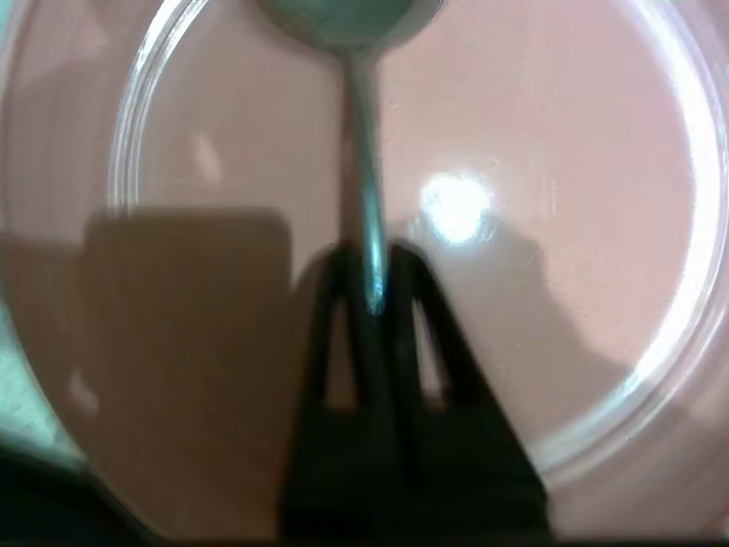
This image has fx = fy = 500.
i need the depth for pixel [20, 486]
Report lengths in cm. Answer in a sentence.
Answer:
The range from the camera to pixel [20, 486] is 11.8 cm.
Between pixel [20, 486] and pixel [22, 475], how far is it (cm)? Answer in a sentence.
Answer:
The distance of pixel [22, 475] from pixel [20, 486] is about 0.3 cm.
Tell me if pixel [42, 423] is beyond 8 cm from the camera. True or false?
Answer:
true
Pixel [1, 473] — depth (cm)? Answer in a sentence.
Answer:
In this image, the depth of pixel [1, 473] is roughly 11.8 cm.
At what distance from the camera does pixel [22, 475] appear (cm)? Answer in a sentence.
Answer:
Pixel [22, 475] has a depth from the camera of 11.9 cm.
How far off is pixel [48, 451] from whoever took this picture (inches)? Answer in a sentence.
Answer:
The z-distance from the camera to pixel [48, 451] is 5.0 in.
